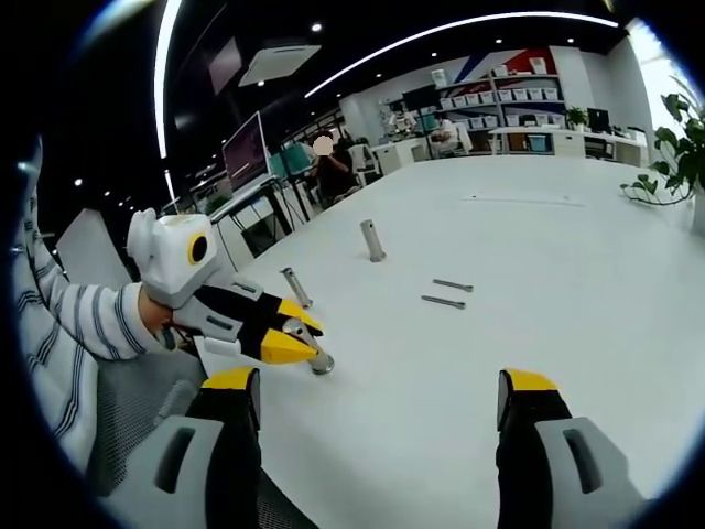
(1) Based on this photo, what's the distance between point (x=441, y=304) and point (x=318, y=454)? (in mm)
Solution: roughly 192 mm
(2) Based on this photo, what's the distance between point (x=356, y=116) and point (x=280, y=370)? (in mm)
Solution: roughly 6231 mm
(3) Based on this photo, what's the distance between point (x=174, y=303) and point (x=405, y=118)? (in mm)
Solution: roughly 4940 mm
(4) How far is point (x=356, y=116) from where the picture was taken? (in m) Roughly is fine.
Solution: Estimated at 5.01 m.
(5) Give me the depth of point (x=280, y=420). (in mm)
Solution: 175 mm from the camera.
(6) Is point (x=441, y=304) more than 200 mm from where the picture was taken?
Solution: yes
